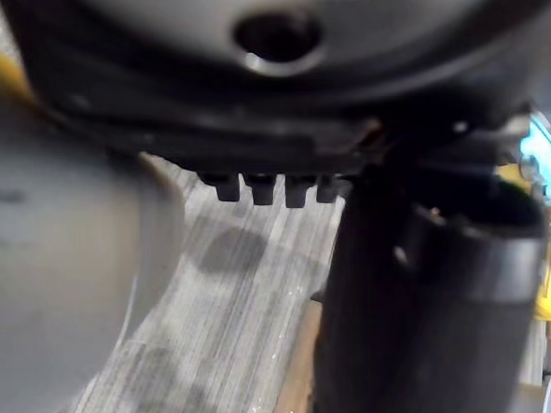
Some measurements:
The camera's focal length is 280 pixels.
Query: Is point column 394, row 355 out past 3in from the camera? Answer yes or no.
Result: No.
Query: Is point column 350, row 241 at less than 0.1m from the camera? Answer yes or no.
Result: Yes.
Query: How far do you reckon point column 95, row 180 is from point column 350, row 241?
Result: Approximately 57mm.
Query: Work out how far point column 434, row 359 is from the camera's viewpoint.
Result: Approximately 45mm.
